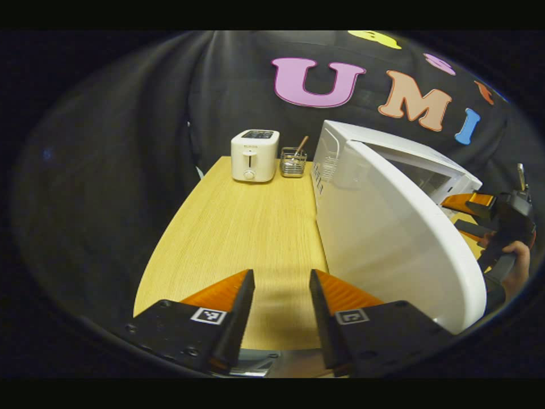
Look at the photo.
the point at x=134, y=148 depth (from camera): 38.6 centimeters.
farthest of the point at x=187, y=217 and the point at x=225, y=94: The point at x=225, y=94.
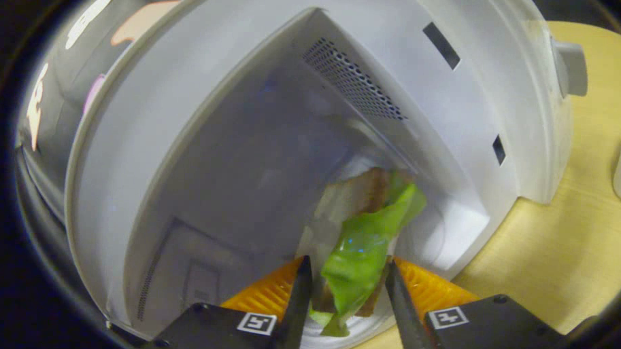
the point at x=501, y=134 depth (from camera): 8.6 centimeters.
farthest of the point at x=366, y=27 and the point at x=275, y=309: The point at x=275, y=309.
